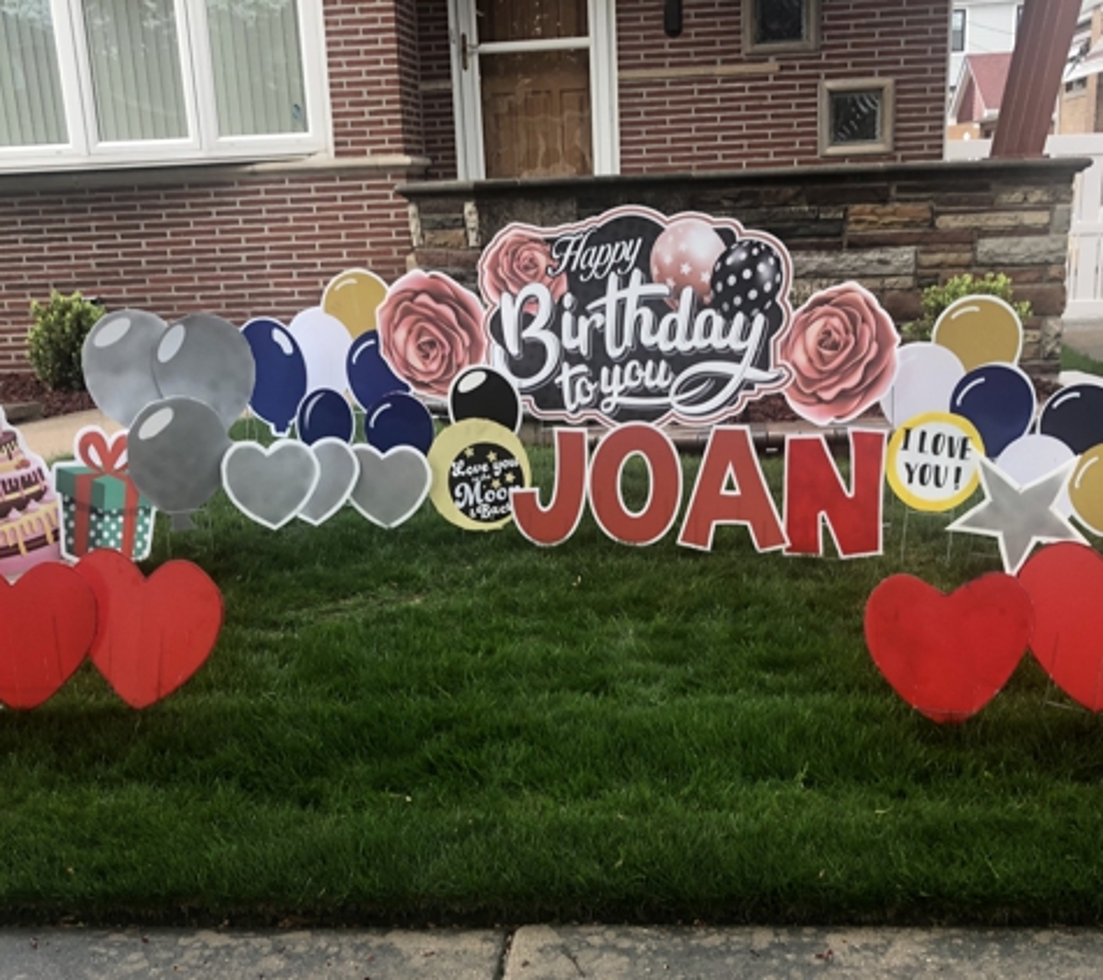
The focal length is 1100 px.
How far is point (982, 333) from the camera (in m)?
4.26
